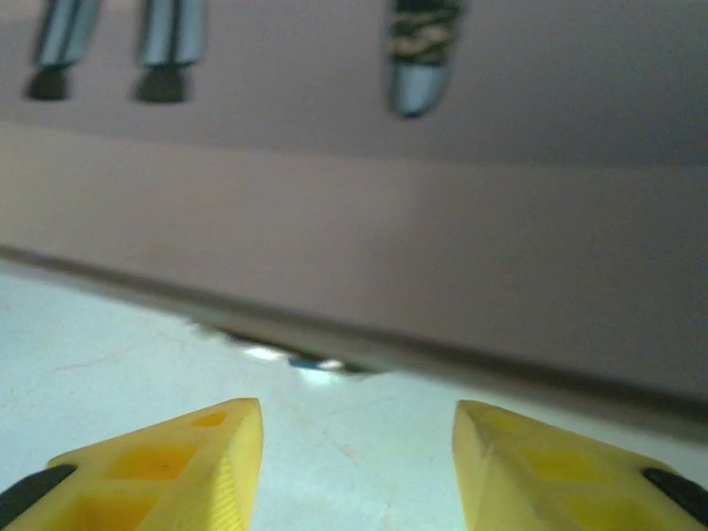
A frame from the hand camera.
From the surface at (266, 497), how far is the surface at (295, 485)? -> 0.011 m.
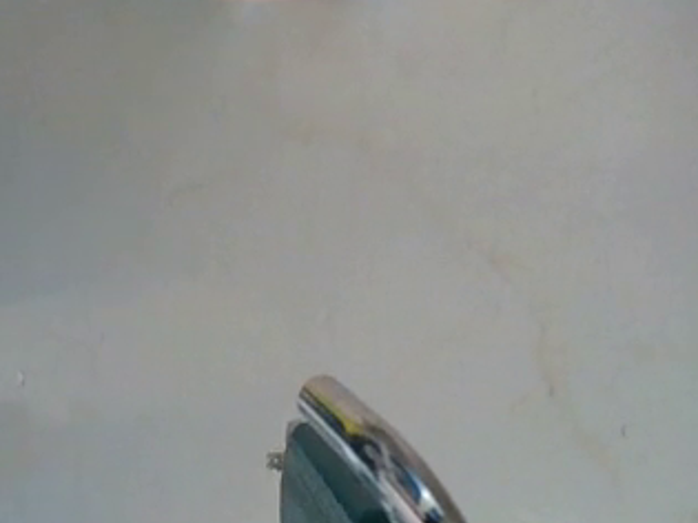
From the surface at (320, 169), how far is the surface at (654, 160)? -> 0.086 m.
